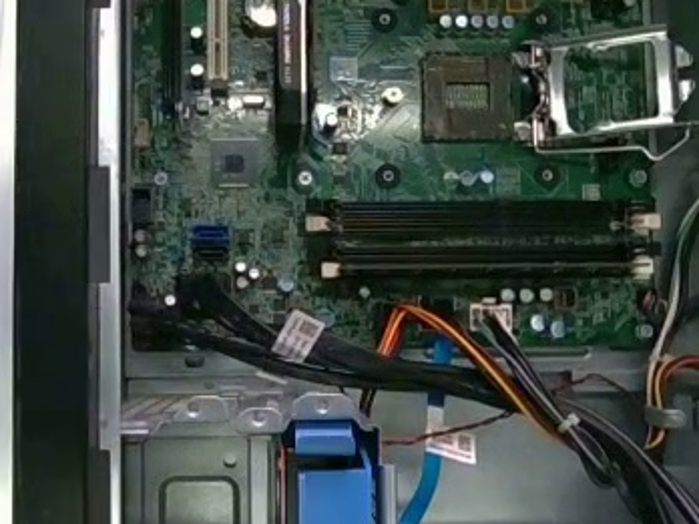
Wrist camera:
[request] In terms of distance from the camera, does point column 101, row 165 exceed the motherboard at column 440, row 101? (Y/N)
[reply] N
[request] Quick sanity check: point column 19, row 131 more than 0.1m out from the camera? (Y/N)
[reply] Y
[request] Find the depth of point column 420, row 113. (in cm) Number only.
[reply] 38.7
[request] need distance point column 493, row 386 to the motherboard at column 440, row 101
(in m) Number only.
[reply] 0.140
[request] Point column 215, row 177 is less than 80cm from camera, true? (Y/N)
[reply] Y
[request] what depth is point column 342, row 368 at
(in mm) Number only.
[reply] 305
